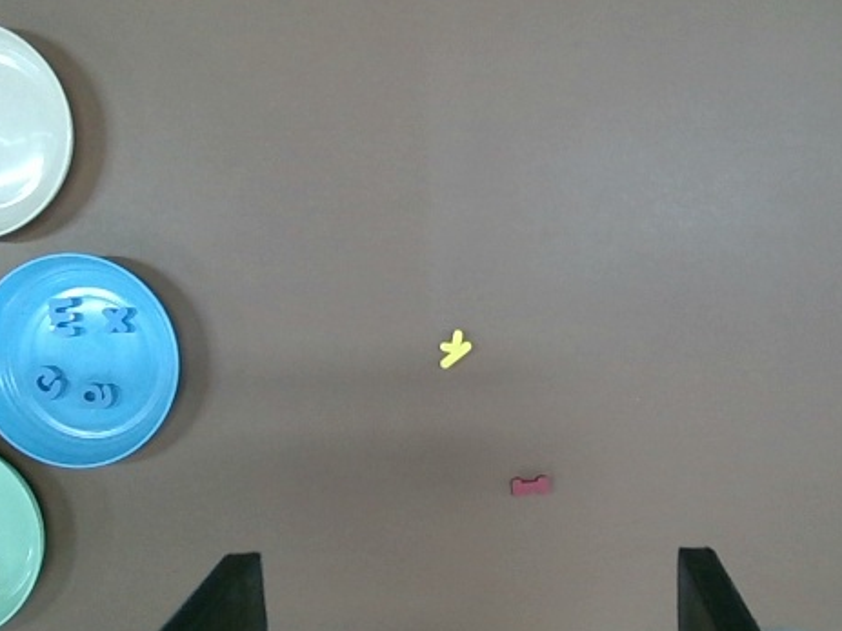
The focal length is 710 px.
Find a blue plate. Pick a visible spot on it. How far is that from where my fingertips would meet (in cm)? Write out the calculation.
Where the fingertips would meet: pixel (470, 562), depth ≈ 16.4 cm
Blue plate: pixel (73, 340), depth ≈ 65.8 cm
Forward = object depth − fingertip depth = 65.8 − 16.4 = 49.4 cm
Right of the fingertips ≈ -40.7 cm
Down from the fingertips ≈ -2.7 cm
Total distance = √(forward² + right² + down²) = √(49.4² + (-40.7)² + (-2.7)²) = 64.1 cm
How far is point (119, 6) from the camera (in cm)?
64.3
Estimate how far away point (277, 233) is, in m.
0.649
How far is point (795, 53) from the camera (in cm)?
61.6
